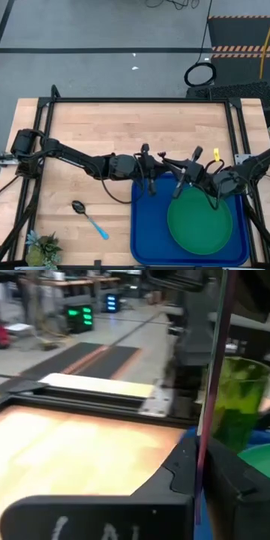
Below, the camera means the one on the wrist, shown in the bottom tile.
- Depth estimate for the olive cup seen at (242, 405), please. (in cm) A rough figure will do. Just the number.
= 30
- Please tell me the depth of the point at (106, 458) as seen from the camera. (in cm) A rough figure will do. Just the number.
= 39
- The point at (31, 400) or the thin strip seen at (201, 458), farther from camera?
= point at (31, 400)
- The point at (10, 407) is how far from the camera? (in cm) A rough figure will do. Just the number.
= 54
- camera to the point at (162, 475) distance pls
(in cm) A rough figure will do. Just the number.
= 7
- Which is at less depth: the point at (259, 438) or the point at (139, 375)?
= point at (259, 438)
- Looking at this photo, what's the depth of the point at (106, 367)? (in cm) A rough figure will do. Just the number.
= 314
